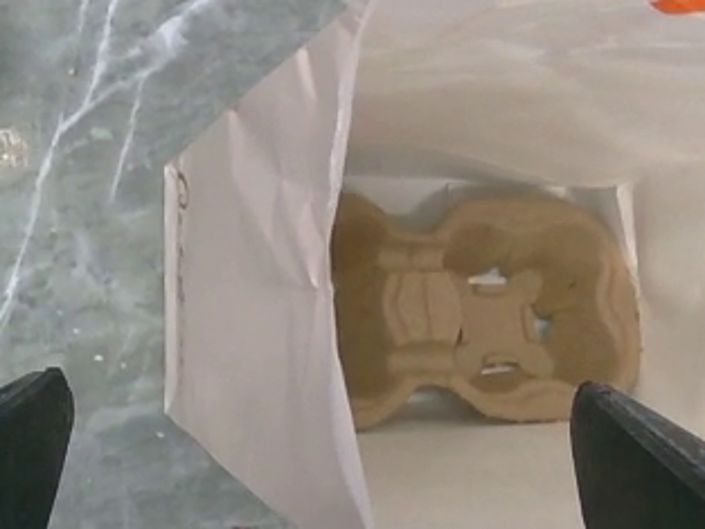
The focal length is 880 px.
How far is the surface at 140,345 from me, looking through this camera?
roughly 39.5 centimetres
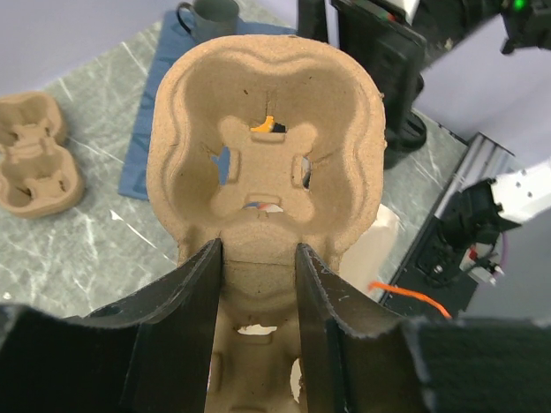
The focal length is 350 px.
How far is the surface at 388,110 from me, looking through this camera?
roughly 23.7 centimetres
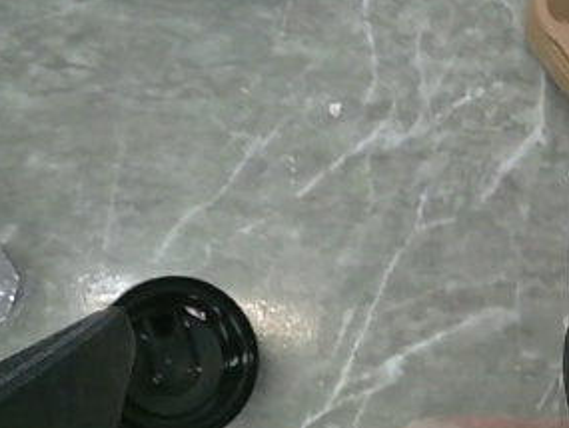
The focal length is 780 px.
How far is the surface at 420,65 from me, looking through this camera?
roughly 55.8 centimetres
